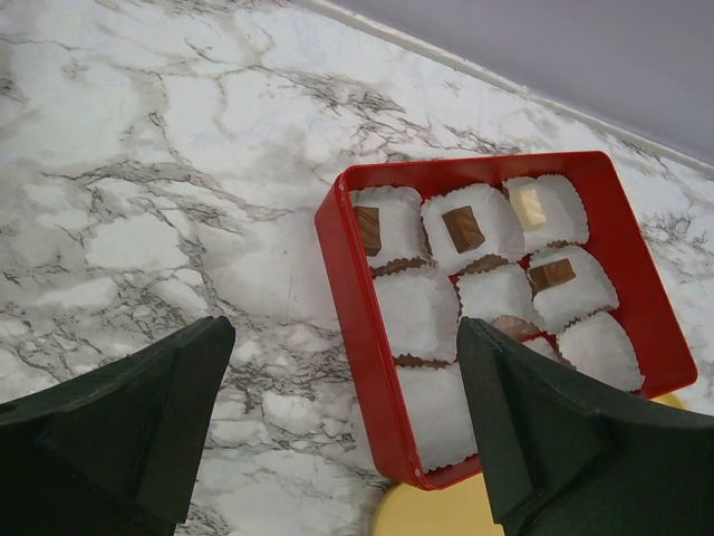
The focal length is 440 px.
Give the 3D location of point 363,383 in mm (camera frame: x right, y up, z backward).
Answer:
(2, -72, -286)

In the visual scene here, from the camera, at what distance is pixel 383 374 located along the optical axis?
0.832 ft

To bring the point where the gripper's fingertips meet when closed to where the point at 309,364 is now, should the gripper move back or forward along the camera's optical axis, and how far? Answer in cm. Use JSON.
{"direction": "forward", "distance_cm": 14.5}

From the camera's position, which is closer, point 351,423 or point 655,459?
point 655,459

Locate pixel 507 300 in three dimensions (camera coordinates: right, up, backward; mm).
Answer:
(117, -22, -348)

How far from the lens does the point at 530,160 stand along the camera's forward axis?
1.133ft

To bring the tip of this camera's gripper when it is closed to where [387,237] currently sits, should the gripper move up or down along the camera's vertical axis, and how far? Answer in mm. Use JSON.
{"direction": "up", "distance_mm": 46}

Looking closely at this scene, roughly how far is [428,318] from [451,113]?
201 mm

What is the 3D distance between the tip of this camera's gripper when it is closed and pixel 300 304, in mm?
159

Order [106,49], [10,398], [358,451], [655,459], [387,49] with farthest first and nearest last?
[387,49], [106,49], [358,451], [10,398], [655,459]

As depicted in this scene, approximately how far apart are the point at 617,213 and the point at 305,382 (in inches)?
11.47

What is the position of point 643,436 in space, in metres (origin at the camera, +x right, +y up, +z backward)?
(0.035, -0.020, -0.054)

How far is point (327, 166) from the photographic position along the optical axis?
0.34 meters

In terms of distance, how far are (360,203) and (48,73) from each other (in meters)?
0.23

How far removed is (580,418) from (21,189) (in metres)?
0.32

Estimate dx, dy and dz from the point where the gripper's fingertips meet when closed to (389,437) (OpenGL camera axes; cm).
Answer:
(2.4, -7.8, -11.0)

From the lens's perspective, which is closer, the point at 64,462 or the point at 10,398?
the point at 64,462

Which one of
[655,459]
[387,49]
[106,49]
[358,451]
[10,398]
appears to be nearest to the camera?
[655,459]

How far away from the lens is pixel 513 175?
37.0 cm

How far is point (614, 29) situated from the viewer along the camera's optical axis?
15.36 inches

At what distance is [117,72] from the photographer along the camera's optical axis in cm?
30.8

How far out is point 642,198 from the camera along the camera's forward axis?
1.530ft

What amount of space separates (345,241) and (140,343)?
0.458 feet

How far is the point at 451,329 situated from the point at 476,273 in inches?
2.02

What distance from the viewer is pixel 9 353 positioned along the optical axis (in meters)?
0.24

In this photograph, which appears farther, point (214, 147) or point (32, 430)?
point (214, 147)

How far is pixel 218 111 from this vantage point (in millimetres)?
326
